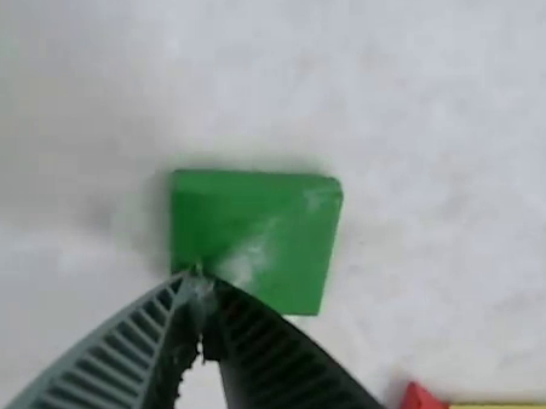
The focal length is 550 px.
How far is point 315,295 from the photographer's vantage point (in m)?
0.132

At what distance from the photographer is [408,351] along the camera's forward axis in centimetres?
15.6

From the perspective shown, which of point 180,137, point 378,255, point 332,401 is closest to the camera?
point 332,401

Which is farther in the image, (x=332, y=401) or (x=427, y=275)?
(x=427, y=275)

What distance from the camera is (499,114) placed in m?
0.116

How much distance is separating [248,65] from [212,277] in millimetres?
47

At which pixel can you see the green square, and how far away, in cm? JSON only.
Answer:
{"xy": [263, 231], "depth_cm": 12.1}

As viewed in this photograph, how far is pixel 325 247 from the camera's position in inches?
4.90

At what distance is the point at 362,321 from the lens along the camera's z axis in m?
0.148

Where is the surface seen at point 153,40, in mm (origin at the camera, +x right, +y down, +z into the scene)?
(-23, -31, 101)

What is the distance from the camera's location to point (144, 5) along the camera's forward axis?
0.320 ft

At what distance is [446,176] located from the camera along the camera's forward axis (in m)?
0.124

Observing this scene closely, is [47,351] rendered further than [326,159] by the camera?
Yes

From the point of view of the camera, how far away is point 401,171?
4.82 inches

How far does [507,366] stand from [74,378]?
0.125 meters

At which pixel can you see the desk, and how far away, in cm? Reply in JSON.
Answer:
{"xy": [450, 49], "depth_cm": 10.8}

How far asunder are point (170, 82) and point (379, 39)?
0.135 ft

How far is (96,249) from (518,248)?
0.102 m

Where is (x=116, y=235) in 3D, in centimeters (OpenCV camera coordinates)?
(-3.7, 0.7, 12.6)
